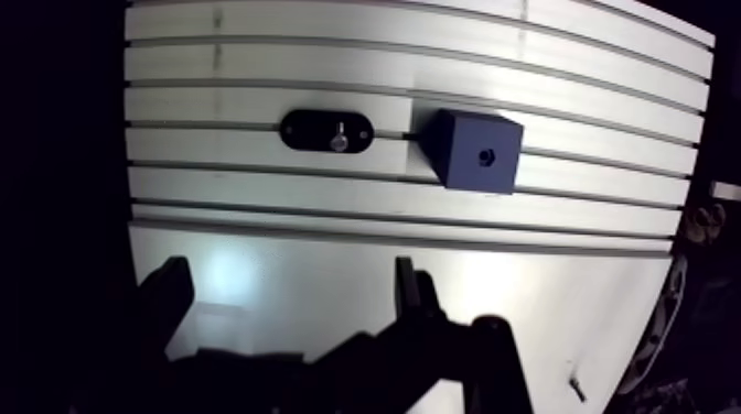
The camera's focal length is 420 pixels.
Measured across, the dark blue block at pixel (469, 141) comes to 76 millimetres.
